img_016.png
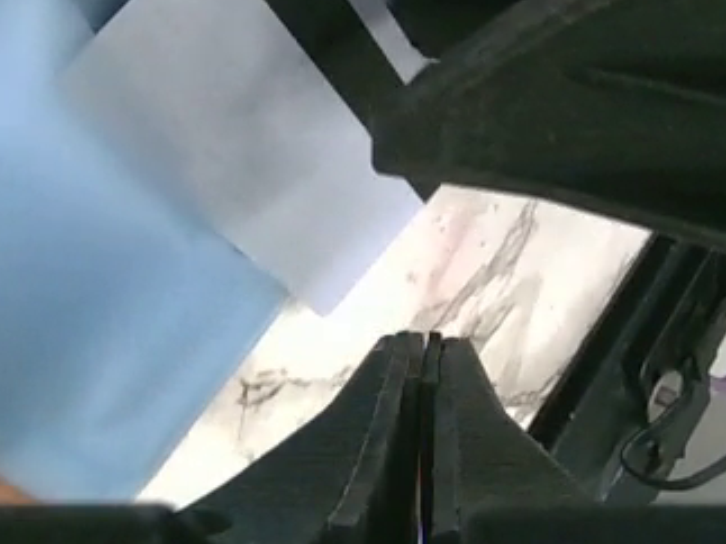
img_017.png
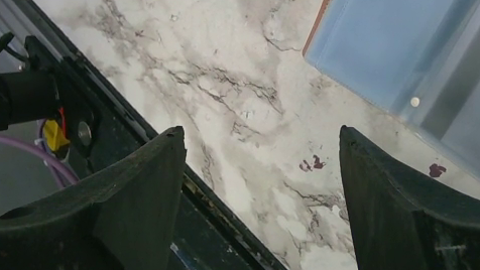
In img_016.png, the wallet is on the left.
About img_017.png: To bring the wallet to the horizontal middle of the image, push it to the left.
